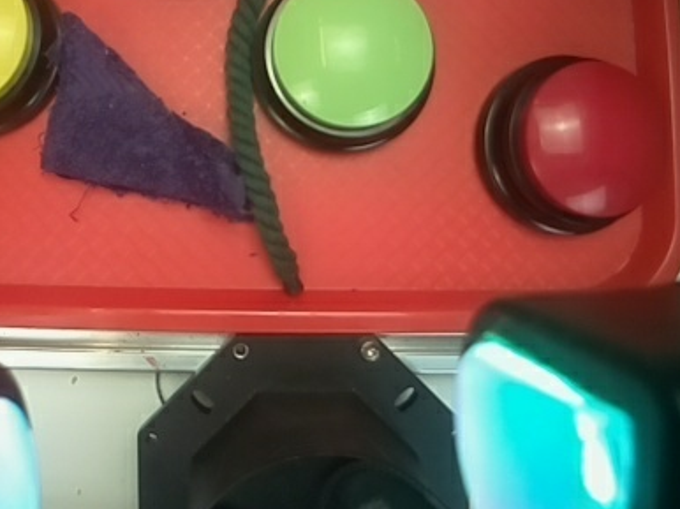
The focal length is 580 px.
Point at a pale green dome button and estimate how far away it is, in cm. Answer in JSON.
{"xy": [346, 51], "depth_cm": 26.1}
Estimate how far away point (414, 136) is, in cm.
28.5
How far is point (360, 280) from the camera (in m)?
0.281
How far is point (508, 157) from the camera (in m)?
0.265
